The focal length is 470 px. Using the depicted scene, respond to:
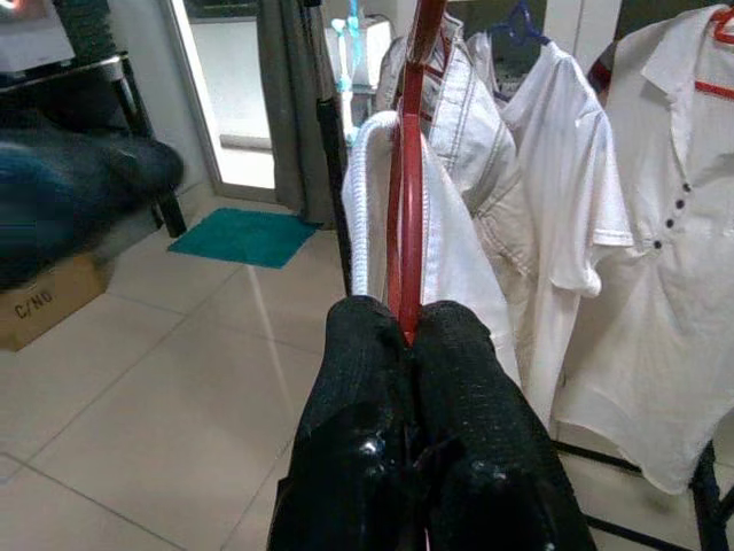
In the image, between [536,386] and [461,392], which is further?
[536,386]

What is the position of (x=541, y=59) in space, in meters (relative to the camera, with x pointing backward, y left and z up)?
(-0.466, -0.174, 0.213)

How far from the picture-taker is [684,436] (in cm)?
63.9

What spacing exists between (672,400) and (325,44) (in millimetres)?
663

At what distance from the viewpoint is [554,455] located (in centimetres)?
6.2

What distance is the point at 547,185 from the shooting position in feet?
1.567

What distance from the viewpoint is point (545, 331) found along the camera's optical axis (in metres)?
0.559

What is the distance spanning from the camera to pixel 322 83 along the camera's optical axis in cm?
60.0

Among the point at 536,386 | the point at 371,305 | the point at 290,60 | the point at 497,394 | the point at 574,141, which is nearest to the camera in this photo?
the point at 497,394

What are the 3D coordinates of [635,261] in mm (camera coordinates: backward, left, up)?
(-596, -344, 11)

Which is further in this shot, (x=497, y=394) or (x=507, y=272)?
(x=507, y=272)

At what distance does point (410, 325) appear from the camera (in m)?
0.095

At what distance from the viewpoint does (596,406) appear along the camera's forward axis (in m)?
0.732

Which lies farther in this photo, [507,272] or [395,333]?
[507,272]

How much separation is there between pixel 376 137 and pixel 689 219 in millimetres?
546

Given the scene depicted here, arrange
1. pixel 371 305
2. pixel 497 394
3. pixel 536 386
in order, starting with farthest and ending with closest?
pixel 536 386 → pixel 371 305 → pixel 497 394

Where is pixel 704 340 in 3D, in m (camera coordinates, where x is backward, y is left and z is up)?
(-0.562, -0.408, -0.086)

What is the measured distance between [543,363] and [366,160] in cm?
52.9

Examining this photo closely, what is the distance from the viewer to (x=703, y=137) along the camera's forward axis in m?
0.499

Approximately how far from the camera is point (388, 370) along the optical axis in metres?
0.069

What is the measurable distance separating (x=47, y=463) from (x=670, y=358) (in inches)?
51.55

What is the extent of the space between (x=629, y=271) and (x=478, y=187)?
254 millimetres

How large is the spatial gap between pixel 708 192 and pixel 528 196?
199mm
